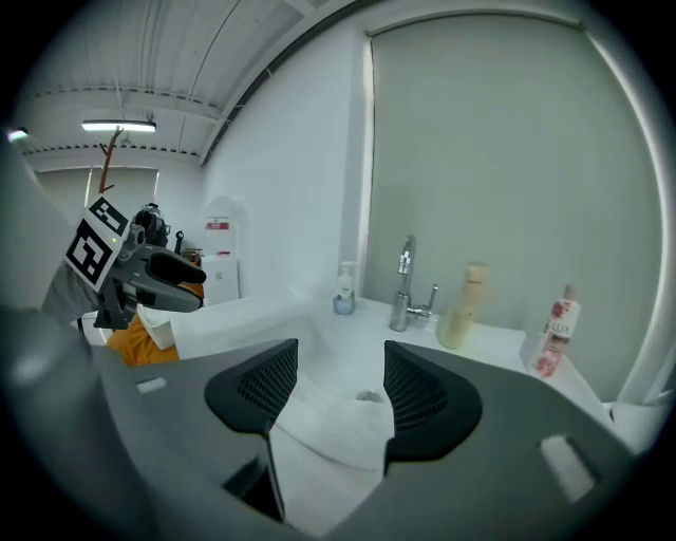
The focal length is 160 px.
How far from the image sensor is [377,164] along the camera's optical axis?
613 mm

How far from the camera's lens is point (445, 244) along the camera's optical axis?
1.629 ft

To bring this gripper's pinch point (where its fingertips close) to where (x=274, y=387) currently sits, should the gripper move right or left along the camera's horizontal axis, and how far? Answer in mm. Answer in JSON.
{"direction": "left", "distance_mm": 27}

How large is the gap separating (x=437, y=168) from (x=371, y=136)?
0.341 m

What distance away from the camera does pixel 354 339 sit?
1.345ft

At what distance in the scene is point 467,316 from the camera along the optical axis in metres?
0.275

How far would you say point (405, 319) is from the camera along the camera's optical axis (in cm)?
39.1

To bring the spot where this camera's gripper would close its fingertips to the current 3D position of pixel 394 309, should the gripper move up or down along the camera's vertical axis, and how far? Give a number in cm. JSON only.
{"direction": "down", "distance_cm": 7.0}

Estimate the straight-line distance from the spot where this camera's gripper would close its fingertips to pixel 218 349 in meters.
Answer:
0.349

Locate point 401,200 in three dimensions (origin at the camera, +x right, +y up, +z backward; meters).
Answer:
(0.244, 0.247, -0.573)

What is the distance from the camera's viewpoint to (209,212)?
1023mm

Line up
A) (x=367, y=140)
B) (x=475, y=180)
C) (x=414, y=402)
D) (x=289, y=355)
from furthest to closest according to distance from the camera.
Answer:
(x=367, y=140), (x=475, y=180), (x=289, y=355), (x=414, y=402)

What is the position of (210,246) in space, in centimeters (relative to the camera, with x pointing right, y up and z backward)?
(-105.3, 13.7, -108.8)

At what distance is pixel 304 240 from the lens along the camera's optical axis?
0.689 metres

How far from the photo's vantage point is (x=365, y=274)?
69.5 centimetres

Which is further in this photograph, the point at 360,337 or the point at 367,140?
the point at 367,140

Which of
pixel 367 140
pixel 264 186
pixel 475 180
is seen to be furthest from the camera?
pixel 264 186

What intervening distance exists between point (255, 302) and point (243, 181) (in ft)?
3.699

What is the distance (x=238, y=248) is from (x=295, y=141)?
939mm

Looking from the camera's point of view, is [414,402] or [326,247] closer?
[414,402]

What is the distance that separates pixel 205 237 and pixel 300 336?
1.239m

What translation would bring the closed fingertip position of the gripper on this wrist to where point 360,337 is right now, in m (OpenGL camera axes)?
(0.065, -0.150, -0.302)

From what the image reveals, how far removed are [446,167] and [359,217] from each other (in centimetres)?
38.6

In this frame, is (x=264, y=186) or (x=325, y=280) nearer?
(x=325, y=280)

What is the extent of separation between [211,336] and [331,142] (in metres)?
0.784

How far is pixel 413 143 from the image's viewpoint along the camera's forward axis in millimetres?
512

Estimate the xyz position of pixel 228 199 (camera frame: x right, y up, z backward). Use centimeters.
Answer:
(-89.6, 52.0, -108.1)
